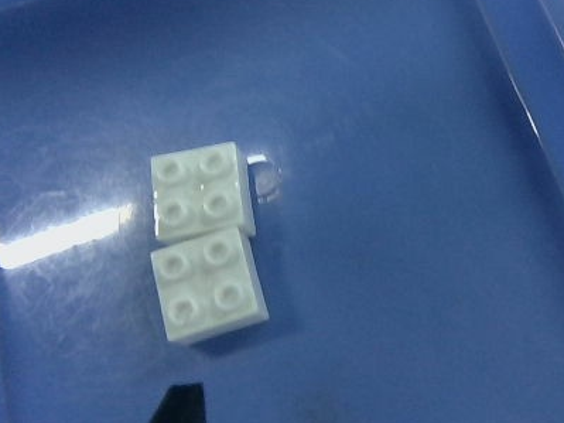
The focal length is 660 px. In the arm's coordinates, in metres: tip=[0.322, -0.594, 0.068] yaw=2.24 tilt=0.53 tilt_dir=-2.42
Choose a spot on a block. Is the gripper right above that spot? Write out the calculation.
Block: at (207, 283)
Going straight down, the gripper lands at: (396, 412)
Error right in the image ≈ -0.064 m
Error up in the image ≈ 0.042 m
Image right, in the arm's axes = (cos(yaw), sin(yaw)) = (cos(2.24), sin(2.24)) = (-0.620, 0.784)
Image up, in the arm's axes = (-sin(yaw), cos(yaw)) = (-0.784, -0.620)
Move = error right × image right + error up × image up = -0.064 × (-0.620, 0.784) + 0.042 × (-0.784, -0.620) = (0.007, -0.076) m
New position = tip + move = (0.322, -0.594) + (0.007, -0.076) = (0.329, -0.670) m
Length of the move = √(0.007² + (-0.076)²) = 0.076 m
Lined up (within 0.02 m)? 0.076 ≥ 0.02, so no
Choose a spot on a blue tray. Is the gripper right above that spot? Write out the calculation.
Blue tray: at (342, 0)
Going straight down, the gripper lands at: (396, 412)
Error right in the image ≈ -0.017 m
Error up in the image ≈ 0.166 m
Image right, in the arm's axes = (cos(yaw), sin(yaw)) = (cos(2.24), sin(2.24)) = (-0.620, 0.784)
Image up, in the arm's axes = (-sin(yaw), cos(yaw)) = (-0.784, -0.620)
Move = error right × image right + error up × image up = -0.017 × (-0.620, 0.784) + 0.166 × (-0.784, -0.620) = (-0.120, -0.116) m
New position = tip + move = (0.322, -0.594) + (-0.120, -0.116) = (0.202, -0.710) m
Length of the move = √((-0.120)² + (-0.116)²) = 0.167 m
Lined up (within 0.02 m)? 0.167 ≥ 0.02, so no
